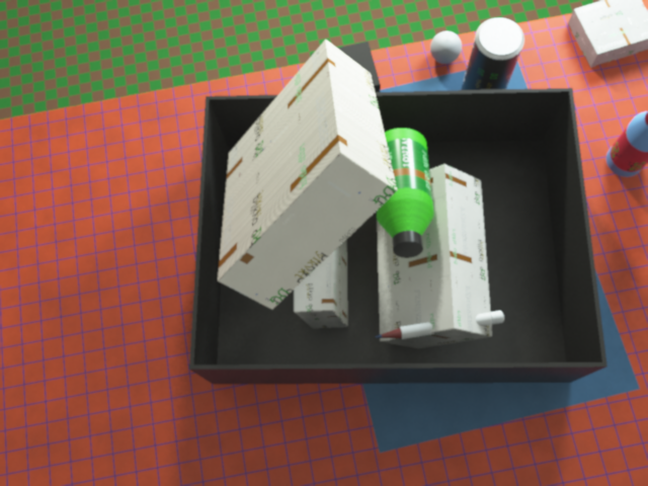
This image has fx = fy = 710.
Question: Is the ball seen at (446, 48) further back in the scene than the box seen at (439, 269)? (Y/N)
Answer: Y.

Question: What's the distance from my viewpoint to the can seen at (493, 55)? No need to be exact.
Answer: 0.77 meters.

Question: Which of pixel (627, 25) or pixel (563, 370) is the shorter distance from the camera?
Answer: Pixel (563, 370).

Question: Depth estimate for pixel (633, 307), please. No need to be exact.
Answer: 0.81 meters.

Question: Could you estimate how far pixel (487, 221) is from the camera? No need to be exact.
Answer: 0.85 meters.

